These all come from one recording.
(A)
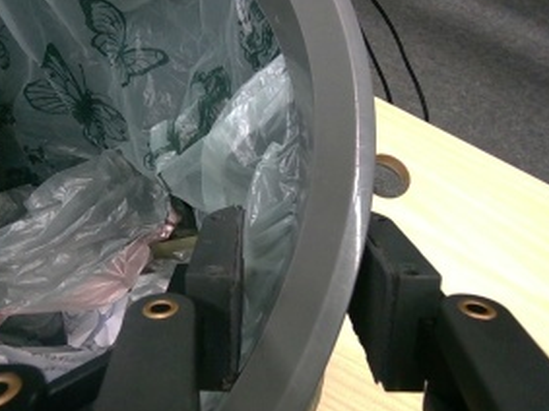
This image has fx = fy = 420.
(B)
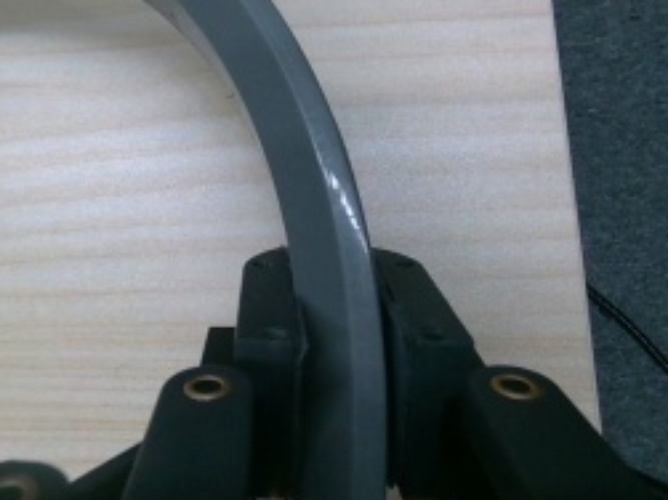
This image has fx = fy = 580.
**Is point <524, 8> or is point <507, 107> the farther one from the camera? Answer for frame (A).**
point <524, 8>

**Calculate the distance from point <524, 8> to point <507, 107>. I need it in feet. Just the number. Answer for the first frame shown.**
1.5

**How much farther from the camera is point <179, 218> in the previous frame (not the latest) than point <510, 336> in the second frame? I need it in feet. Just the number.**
0.4

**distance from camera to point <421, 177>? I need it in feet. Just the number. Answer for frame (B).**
0.4

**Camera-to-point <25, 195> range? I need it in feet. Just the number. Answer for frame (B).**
0.5

